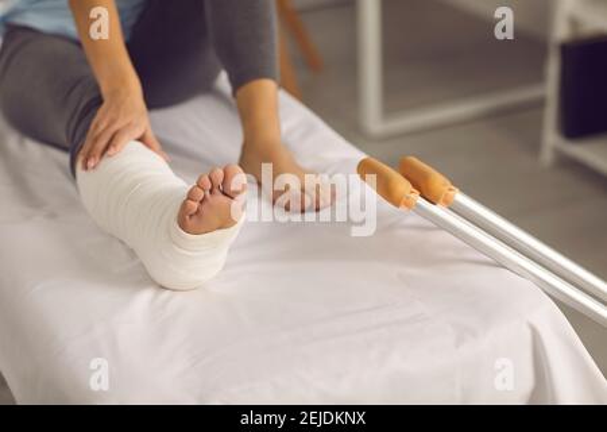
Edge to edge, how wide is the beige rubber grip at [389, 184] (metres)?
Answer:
0.043m
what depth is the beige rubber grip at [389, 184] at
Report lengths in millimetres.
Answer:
2481mm
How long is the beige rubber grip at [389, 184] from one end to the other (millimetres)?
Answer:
110mm
